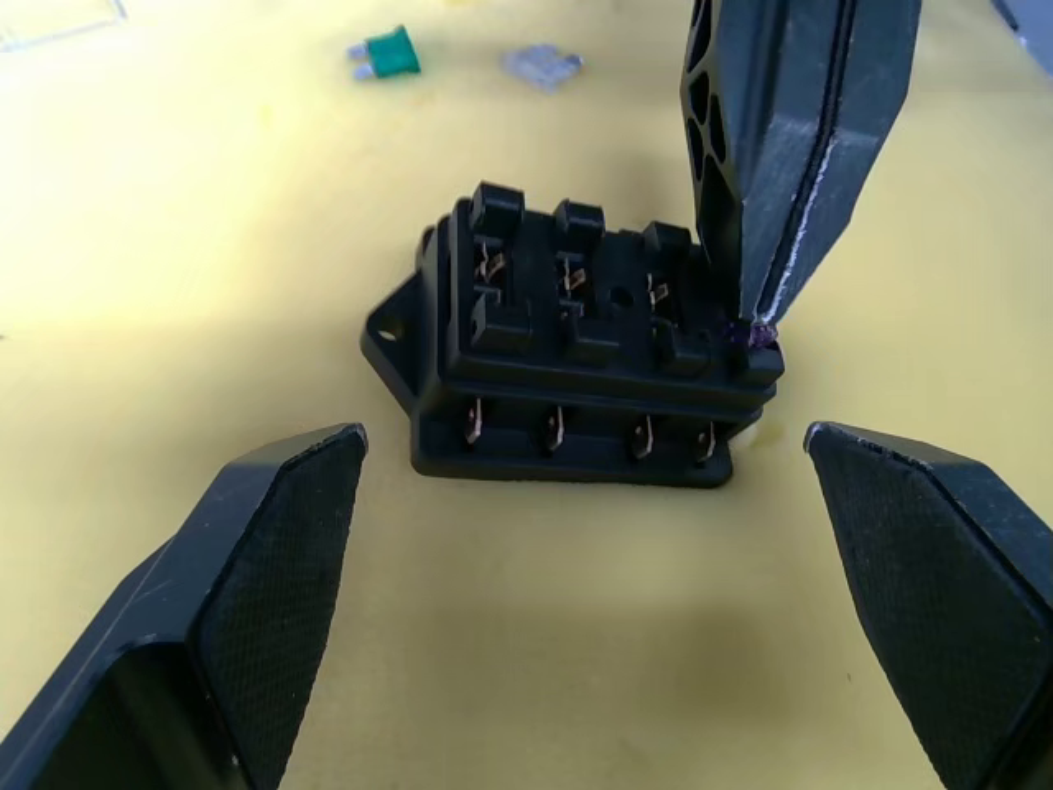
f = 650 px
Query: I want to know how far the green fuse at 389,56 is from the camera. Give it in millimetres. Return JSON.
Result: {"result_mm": 190}
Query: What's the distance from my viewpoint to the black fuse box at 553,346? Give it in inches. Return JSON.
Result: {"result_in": 4.3}
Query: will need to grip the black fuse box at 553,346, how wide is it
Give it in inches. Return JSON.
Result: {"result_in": 2.0}
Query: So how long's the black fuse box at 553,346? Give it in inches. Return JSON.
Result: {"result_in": 3.0}
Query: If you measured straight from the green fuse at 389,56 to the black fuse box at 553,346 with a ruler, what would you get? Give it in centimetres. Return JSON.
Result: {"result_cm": 13.0}
